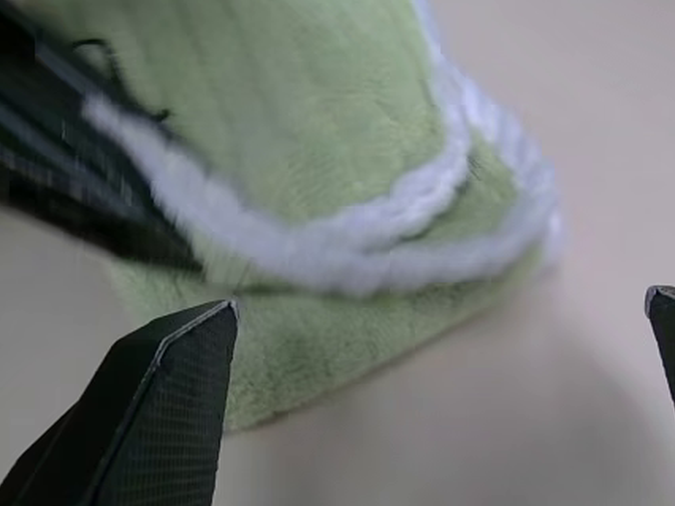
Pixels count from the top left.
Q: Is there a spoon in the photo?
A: No, there is no spoon in view.
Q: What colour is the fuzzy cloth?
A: Light green
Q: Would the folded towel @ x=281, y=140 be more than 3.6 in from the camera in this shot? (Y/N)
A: Y
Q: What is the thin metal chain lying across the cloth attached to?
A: It isn't a metal chain; it's a thick, soft-looking rope.
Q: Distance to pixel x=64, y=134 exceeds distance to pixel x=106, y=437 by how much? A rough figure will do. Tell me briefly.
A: 2 in, approximately.
